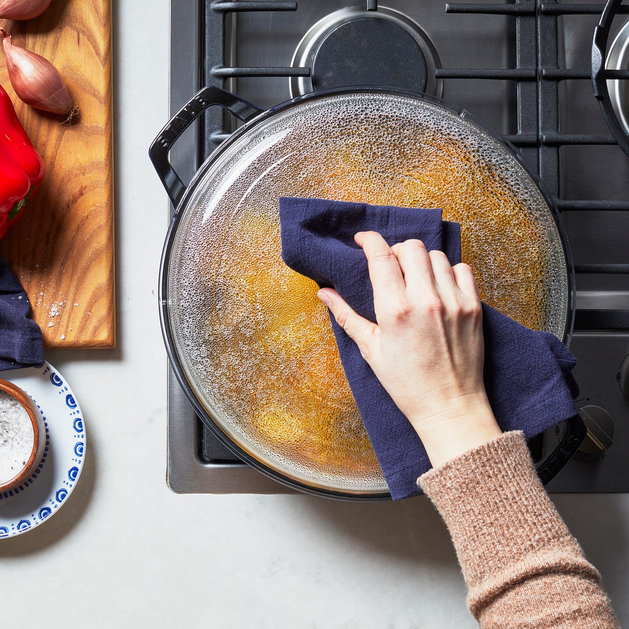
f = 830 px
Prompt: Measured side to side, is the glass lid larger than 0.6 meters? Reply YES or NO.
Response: NO

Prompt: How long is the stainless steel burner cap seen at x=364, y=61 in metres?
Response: It's about 0.119 meters long.

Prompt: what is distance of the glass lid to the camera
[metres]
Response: The camera is 0.603 meters from the glass lid.

